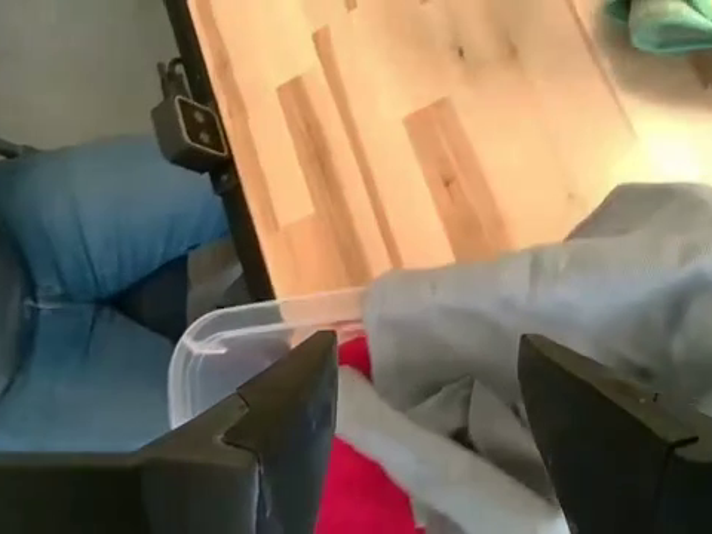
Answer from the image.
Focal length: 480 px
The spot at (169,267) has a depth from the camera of 0.724 metres.
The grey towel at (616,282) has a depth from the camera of 0.152 metres.
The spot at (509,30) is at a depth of 0.323 metres.
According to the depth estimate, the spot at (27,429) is 0.645 metres from the camera.
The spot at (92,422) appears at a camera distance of 0.657 metres.
